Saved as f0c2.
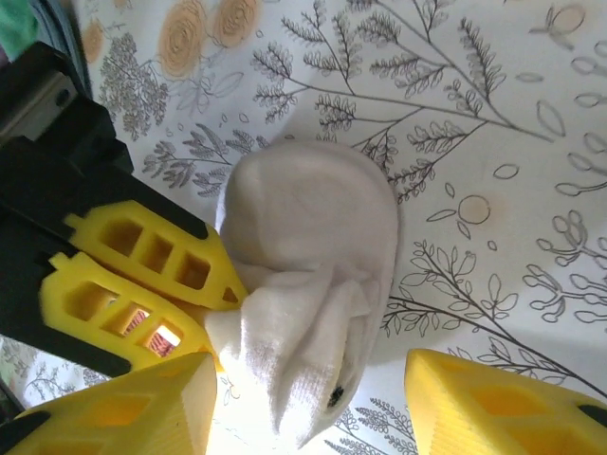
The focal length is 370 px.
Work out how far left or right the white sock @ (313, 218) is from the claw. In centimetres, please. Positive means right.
0.2

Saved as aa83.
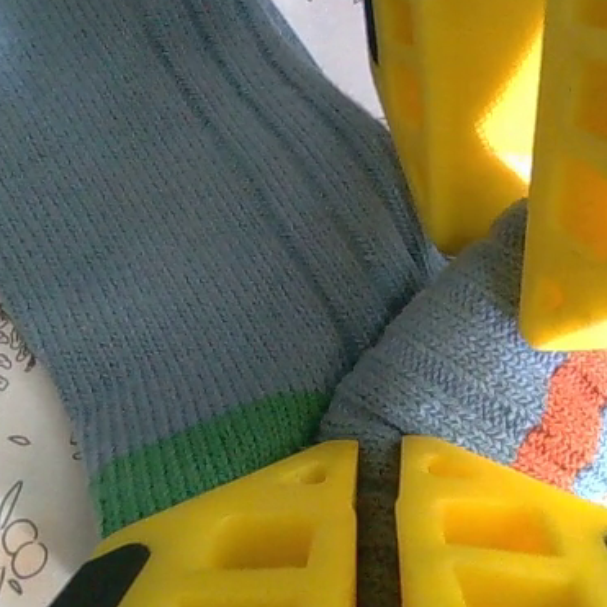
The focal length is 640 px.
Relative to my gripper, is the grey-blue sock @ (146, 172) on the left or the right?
left

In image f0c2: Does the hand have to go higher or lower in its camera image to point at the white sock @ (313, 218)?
up

